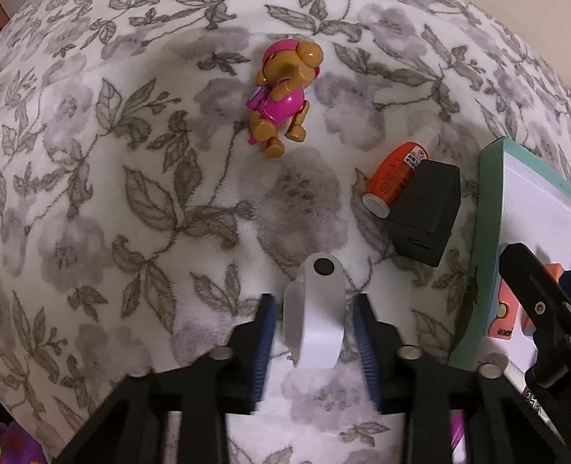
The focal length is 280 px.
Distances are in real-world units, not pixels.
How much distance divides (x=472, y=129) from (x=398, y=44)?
0.100 meters

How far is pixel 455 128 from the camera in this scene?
0.595ft

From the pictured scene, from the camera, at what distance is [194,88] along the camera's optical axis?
0.173 meters

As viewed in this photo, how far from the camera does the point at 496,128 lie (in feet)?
0.608

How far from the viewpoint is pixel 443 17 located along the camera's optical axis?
20.2 centimetres

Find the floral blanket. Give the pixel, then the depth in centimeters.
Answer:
[88,191], 15.9 centimeters

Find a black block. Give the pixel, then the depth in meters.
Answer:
(426, 215), 0.128 meters

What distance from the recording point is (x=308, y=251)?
16.3 cm

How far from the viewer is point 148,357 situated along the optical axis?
14.8cm

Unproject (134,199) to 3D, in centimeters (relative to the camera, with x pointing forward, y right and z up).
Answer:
(16.1, -10.0, 2.1)

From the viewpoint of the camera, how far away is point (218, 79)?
174 mm

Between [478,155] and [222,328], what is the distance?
0.759 feet

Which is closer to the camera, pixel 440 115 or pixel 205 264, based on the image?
pixel 205 264

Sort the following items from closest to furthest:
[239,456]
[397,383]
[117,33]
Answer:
[397,383] → [239,456] → [117,33]

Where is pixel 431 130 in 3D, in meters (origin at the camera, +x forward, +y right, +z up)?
(0.165, 0.101, 0.072)

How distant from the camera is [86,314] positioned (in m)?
0.148

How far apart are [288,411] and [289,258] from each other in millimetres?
99

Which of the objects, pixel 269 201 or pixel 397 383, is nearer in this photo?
pixel 397 383

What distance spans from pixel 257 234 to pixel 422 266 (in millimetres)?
110

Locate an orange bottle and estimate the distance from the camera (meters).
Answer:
(391, 178), 0.152 meters
